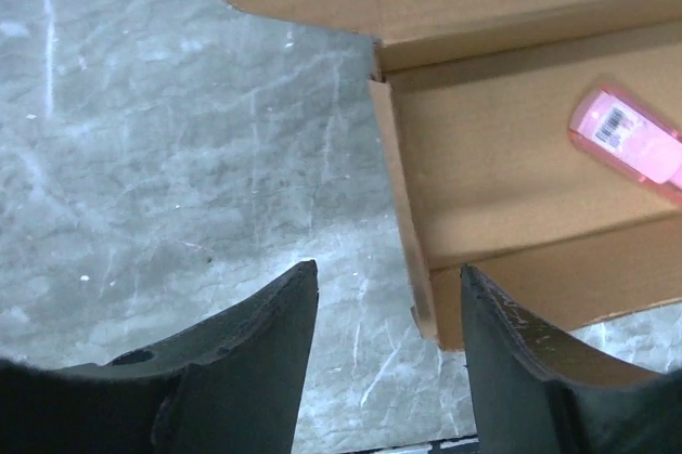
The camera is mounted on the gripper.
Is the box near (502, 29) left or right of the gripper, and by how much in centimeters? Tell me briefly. Maybe 3 centimeters right.
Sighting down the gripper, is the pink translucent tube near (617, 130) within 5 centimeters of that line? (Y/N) N
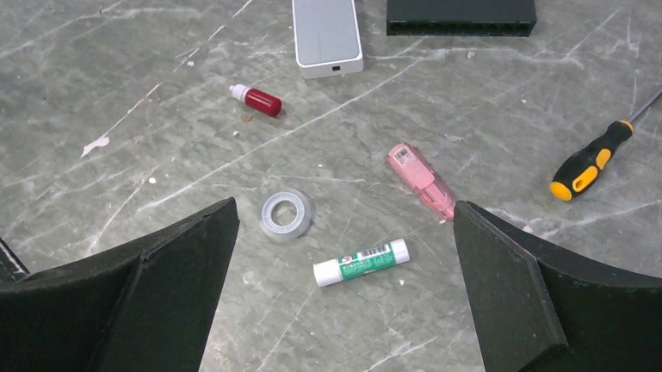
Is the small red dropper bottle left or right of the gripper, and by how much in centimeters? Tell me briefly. Maybe 10 centimeters left.
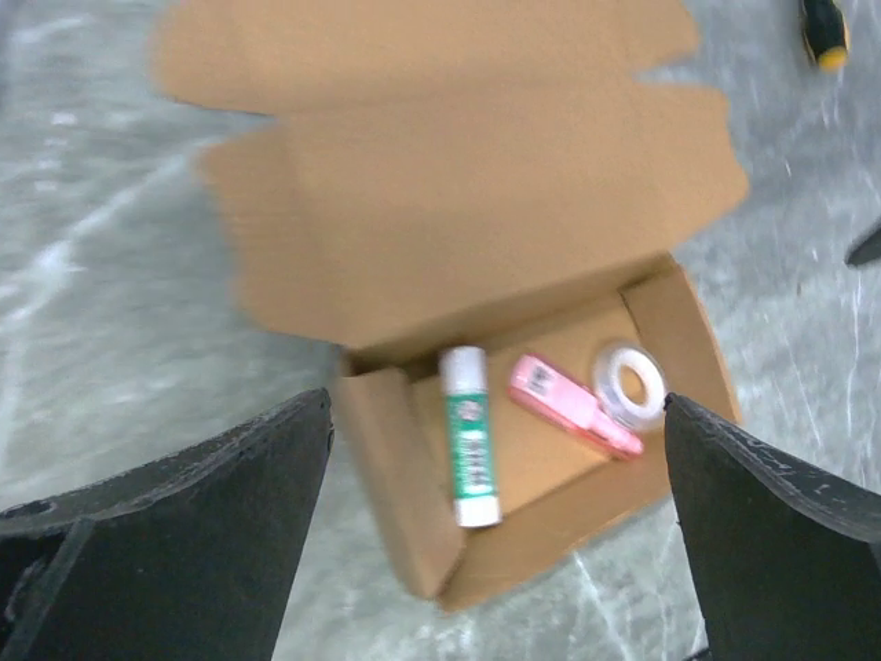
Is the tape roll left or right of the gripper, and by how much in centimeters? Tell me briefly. Maybe 7 centimeters right.
